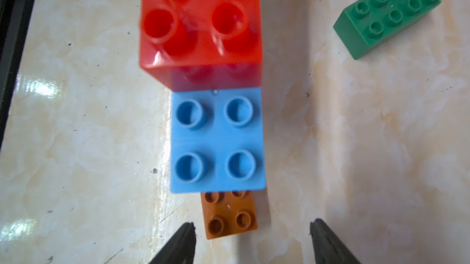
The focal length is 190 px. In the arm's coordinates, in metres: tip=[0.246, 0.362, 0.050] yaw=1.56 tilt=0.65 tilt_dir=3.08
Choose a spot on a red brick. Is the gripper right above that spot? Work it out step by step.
Red brick: at (199, 21)
Going straight down, the gripper lands at: (254, 225)
Error right in the picture: about -0.018 m
Error up in the picture: about 0.070 m
Picture right, in the arm's axes = (cos(yaw), sin(yaw)) = (cos(1.56), sin(1.56)) = (0.011, 1.000)
Picture up, in the arm's axes = (-sin(yaw), cos(yaw)) = (-1.000, 0.011)
Move = error right * picture right + error up * picture up = -0.018 * (0.011, 1.000) + 0.070 * (-1.000, 0.011) = (-0.070, -0.017) m
Target = tip + move = (0.246, 0.362) + (-0.070, -0.017) = (0.176, 0.345) m
Length of the move = sqrt((-0.070)^2 + (-0.017)^2) = 0.072 m
Lined up (within 0.02 m)? 0.072 >= 0.02, so no
